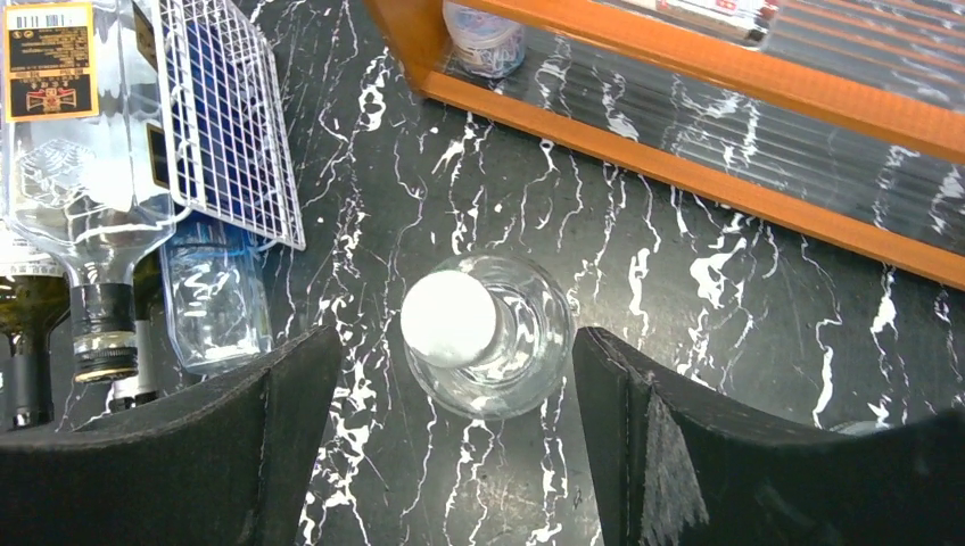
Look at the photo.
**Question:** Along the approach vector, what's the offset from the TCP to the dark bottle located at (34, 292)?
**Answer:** 167 mm.

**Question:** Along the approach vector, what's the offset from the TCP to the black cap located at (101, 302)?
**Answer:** 86 mm.

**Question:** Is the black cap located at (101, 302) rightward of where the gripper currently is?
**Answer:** No.

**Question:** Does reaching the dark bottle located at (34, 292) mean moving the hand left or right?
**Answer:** Left.

